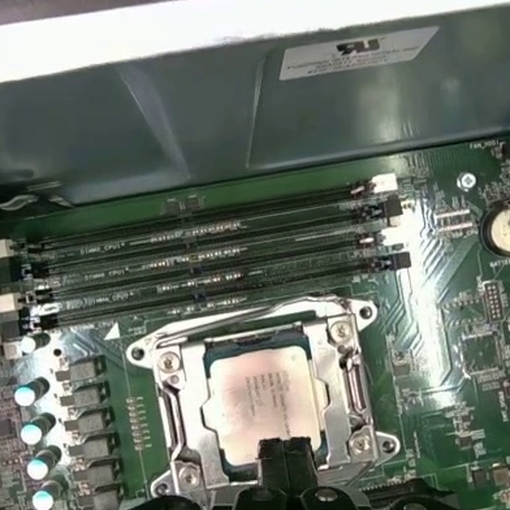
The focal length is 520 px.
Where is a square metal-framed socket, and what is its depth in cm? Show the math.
Pixel: (245, 377)
Opposite edges: (162, 417), (365, 383)
Size in pixels = sqrt((365 - 162)^2 + (417 - 383)^2) = 206 px
Real size ≈ 8.3 cm
Depth = focal length * real size / size in pixels = 520 * 8.3 / 206 = 21.0 cm
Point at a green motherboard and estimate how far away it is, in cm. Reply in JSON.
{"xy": [482, 354], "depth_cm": 21.8}
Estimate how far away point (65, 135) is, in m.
0.131
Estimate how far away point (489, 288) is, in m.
0.218
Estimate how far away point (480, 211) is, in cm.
21.9
